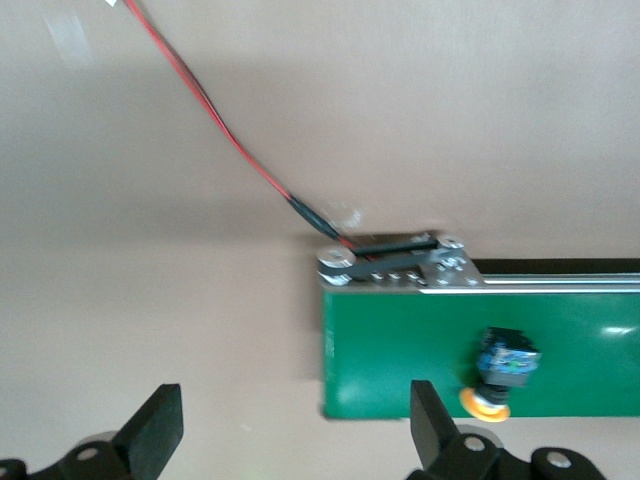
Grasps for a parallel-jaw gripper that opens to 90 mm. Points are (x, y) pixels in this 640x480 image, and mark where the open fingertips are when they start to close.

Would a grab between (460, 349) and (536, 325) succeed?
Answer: No

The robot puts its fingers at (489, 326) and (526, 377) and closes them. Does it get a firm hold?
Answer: Yes

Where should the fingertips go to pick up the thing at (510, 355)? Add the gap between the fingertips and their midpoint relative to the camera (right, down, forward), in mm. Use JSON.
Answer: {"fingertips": [[456, 366], [545, 367]], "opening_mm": 80, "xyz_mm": [158, 109, 343]}

